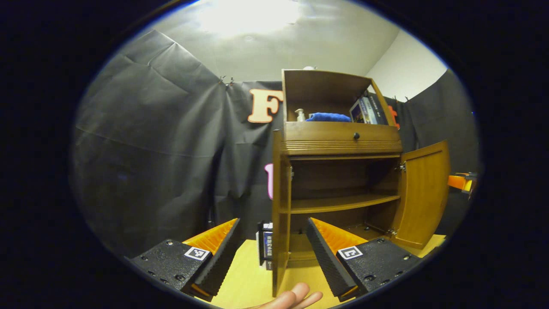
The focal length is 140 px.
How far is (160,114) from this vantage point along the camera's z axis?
42.8 cm

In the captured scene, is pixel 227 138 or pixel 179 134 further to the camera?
pixel 227 138

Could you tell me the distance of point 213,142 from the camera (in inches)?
26.71

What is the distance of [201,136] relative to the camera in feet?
2.099

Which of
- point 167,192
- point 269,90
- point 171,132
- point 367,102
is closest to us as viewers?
point 167,192

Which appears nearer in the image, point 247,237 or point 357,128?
point 357,128

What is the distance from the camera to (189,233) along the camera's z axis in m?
0.454

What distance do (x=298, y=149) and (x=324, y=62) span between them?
157.7 centimetres

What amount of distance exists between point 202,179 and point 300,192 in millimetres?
549

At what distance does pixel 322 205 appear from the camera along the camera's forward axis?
50.7 centimetres

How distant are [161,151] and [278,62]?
4.889ft

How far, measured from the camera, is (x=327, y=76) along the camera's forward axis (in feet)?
2.090

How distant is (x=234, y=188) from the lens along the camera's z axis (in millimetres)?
765

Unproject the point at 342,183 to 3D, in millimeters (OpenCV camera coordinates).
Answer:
(422, 184, 747)

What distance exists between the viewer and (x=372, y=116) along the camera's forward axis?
583mm

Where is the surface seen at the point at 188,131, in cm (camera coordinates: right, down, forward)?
(-42.2, -13.7, 57.1)

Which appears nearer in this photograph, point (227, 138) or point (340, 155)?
point (340, 155)

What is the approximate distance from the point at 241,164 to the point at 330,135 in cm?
55.2

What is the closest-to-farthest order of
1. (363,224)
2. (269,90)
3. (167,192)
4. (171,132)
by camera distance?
(167,192), (171,132), (363,224), (269,90)

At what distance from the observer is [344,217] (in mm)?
719

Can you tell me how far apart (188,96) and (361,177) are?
115.3 cm

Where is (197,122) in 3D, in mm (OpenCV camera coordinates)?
(-404, -200, 622)

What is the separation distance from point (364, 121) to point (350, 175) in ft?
1.247
